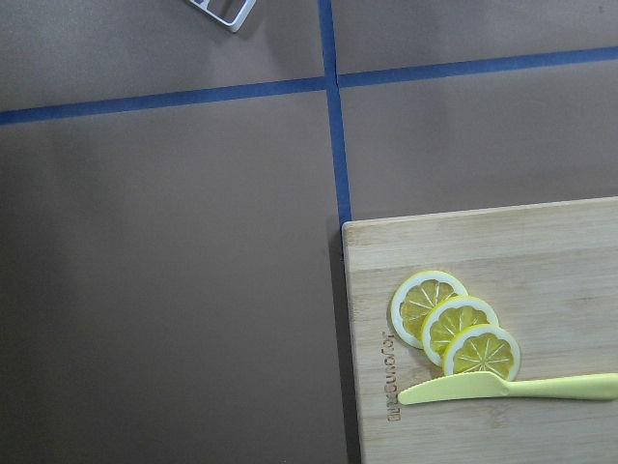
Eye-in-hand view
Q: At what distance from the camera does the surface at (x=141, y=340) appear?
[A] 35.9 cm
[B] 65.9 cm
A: A
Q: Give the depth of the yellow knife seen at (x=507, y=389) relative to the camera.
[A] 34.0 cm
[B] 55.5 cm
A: A
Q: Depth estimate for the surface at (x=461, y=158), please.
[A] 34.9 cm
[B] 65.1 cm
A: A
